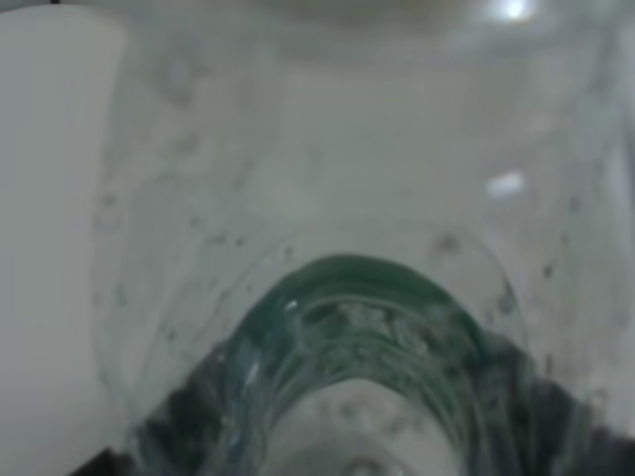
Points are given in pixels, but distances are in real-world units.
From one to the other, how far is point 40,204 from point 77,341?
61mm

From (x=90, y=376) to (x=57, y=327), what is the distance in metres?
0.02

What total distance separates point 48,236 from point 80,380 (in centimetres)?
5.7

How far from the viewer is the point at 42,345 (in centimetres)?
16.4

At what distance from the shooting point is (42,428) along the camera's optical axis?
0.15 meters

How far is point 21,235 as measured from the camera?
189mm

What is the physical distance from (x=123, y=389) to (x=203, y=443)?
0.07 metres

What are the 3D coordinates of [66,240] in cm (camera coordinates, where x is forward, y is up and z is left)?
(18.8, 0.0, 8.0)

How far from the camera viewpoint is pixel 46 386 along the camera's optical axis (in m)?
0.15

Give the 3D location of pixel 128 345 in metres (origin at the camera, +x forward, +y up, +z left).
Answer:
(0.156, -0.027, 0.050)

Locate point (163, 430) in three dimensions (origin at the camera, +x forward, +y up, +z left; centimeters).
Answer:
(8.9, -2.8, 2.4)

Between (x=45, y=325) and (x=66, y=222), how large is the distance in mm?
39

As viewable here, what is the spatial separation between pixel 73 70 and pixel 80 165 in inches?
2.12

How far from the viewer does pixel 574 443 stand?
3.20 inches

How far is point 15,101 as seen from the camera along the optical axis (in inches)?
8.87

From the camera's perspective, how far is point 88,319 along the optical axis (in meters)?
0.16

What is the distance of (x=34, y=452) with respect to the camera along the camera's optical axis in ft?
0.47

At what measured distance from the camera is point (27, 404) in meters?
0.15
